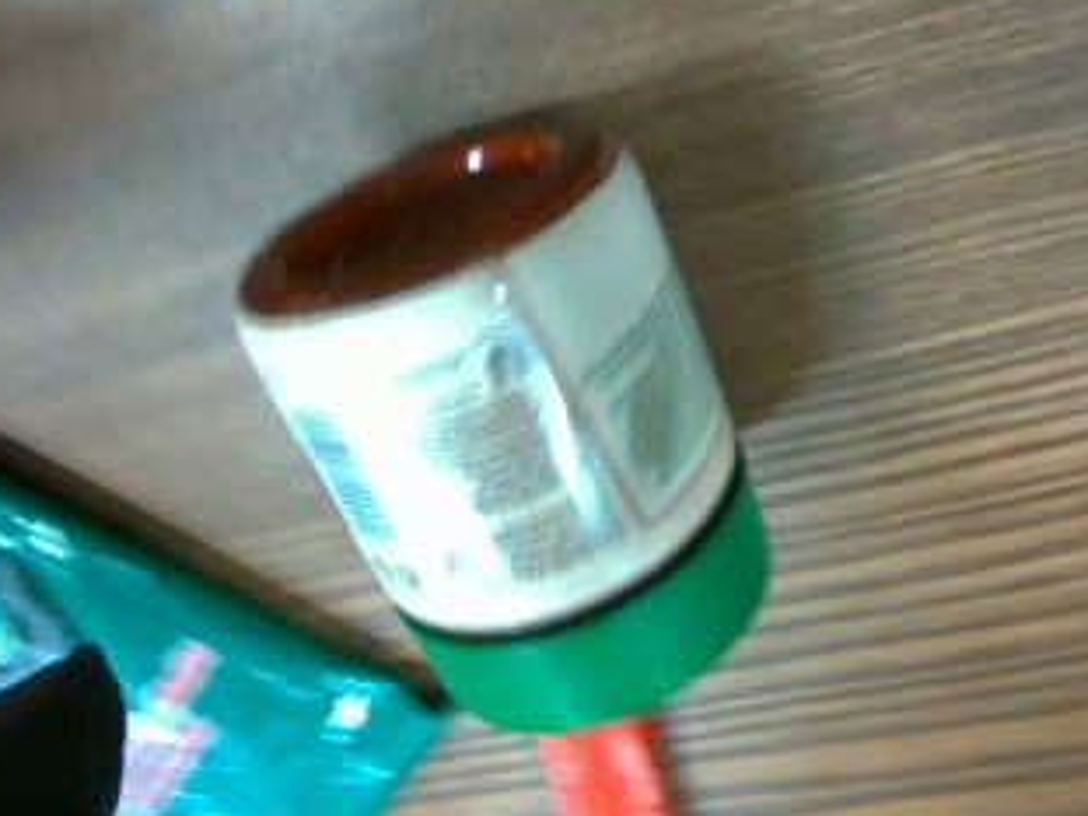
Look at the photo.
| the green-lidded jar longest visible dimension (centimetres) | 10.4 |
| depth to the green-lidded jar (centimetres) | 15.1 |
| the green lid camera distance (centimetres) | 17.4 |
